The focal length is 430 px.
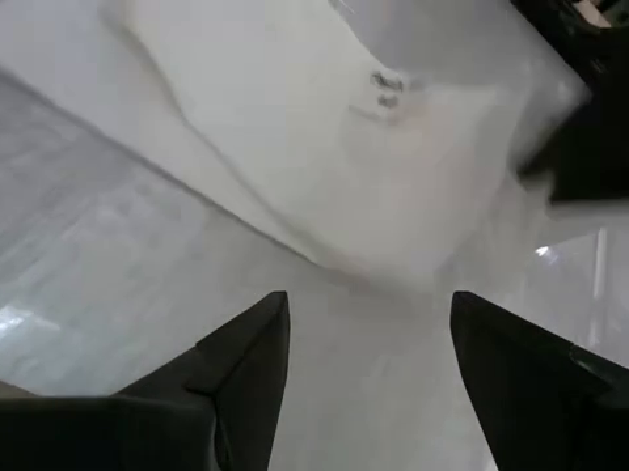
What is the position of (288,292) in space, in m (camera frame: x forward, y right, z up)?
(0.222, -0.013, -0.030)

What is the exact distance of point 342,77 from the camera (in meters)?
0.295

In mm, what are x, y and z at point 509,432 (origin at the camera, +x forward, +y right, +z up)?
(76, 36, -37)

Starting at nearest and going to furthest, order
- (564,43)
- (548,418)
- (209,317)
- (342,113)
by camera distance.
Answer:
(548,418) < (209,317) < (342,113) < (564,43)

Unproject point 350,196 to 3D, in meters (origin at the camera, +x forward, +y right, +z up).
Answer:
(0.263, 0.023, 0.024)

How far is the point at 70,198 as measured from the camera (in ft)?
0.620

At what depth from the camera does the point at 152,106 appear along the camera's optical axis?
0.222 meters

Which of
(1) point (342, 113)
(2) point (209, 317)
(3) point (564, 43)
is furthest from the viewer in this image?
(3) point (564, 43)

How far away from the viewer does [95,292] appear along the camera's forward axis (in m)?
0.181

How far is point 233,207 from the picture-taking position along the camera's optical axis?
22.4 centimetres

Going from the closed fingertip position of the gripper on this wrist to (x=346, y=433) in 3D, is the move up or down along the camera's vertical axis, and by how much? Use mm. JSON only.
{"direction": "down", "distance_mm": 79}

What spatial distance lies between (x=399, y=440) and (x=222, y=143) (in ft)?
0.610

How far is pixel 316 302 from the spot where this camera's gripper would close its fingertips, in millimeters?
121

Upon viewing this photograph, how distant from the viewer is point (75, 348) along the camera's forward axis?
0.559 ft

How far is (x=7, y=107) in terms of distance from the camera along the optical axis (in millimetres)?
189

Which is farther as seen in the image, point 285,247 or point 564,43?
point 564,43

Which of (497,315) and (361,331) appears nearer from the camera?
(497,315)

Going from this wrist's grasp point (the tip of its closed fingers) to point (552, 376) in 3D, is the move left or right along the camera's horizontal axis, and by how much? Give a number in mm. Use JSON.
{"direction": "right", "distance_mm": 22}

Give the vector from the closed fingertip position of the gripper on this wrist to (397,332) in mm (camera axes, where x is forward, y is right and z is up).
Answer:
(137, 34, -37)

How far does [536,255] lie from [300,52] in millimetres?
237

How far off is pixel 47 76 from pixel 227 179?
9.4 centimetres

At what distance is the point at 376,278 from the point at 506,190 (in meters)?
0.163

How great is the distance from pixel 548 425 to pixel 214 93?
22.8cm

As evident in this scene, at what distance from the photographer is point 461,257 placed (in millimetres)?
292

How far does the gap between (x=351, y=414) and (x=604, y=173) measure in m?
0.163

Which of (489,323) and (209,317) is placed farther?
(209,317)

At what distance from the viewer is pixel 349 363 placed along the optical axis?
224mm
